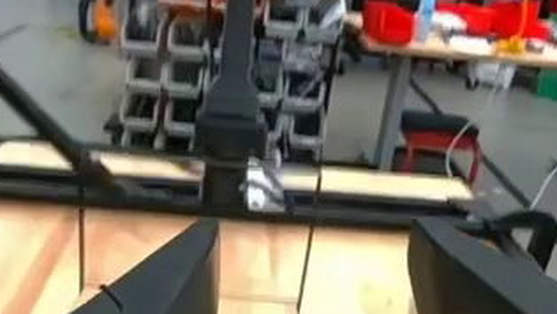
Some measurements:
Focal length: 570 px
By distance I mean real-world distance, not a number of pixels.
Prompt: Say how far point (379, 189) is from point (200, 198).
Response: Roughly 28.0cm.

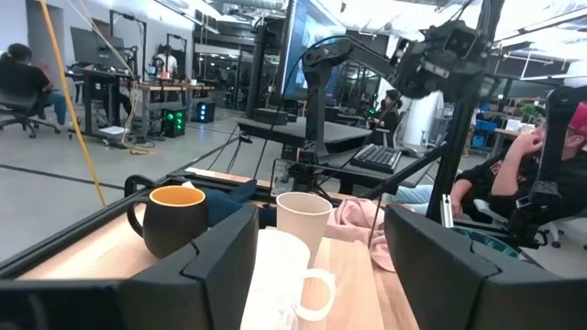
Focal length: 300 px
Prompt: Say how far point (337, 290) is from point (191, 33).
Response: Roughly 576.2cm.

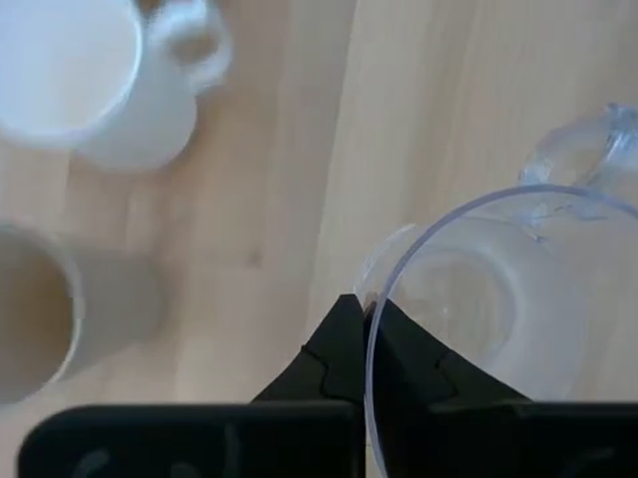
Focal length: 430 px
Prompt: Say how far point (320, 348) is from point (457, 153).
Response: Roughly 22.6cm.

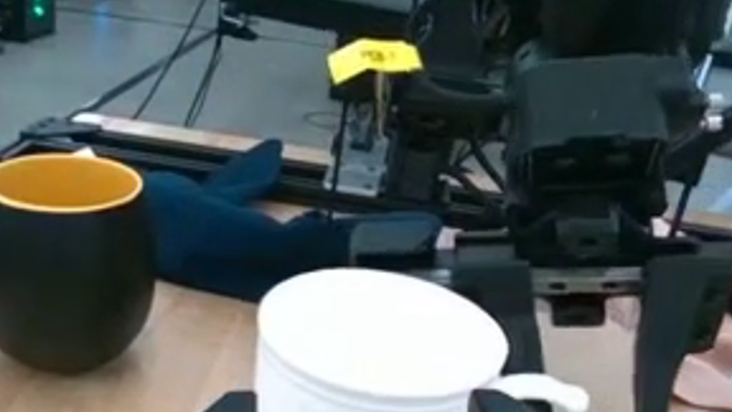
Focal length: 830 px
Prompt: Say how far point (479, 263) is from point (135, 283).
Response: Roughly 21.8cm.

